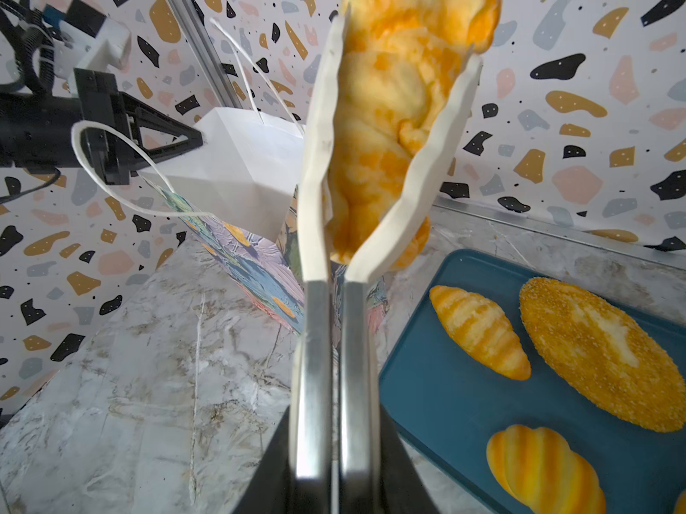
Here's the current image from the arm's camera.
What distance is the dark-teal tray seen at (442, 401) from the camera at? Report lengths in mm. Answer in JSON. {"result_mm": 352}
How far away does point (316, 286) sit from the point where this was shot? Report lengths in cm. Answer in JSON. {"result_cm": 8.4}
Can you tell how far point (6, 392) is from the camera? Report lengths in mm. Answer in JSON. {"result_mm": 513}
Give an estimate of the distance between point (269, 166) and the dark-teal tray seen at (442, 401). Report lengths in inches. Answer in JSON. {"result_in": 13.6}
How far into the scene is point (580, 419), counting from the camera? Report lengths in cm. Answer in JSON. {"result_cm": 31.5}
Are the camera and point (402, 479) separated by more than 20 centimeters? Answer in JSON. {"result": false}
